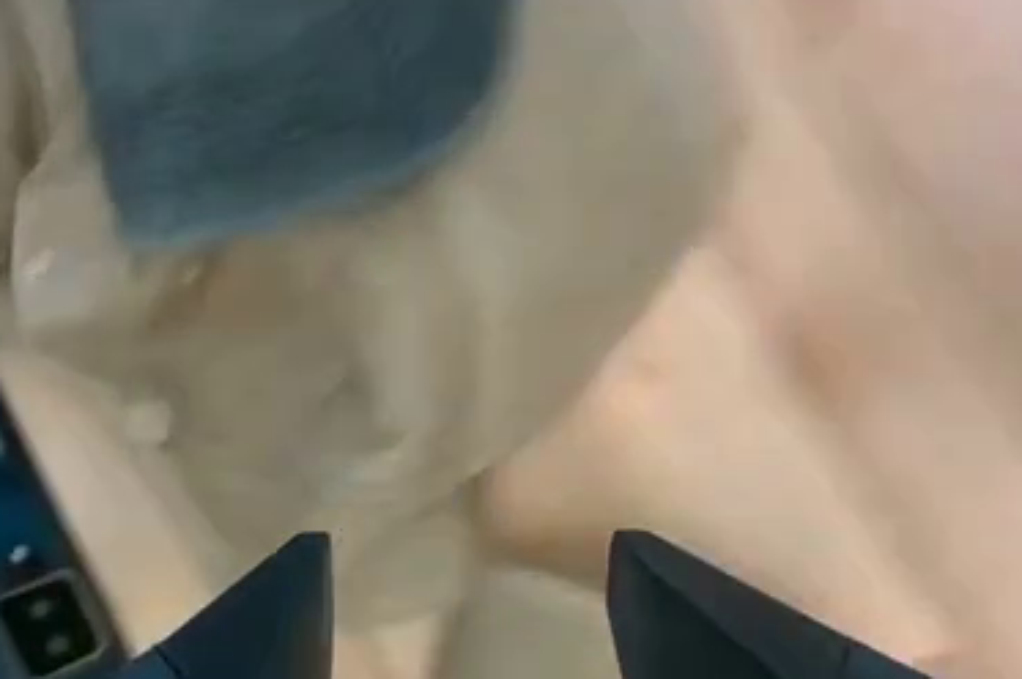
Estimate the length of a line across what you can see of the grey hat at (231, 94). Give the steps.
True size: about 11.1 cm
Edge pixels: (89, 94), (486, 94)
Apparent size = 486 - 89 = 397 px
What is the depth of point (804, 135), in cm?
23.6
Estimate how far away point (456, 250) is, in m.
0.250
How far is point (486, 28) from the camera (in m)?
0.232
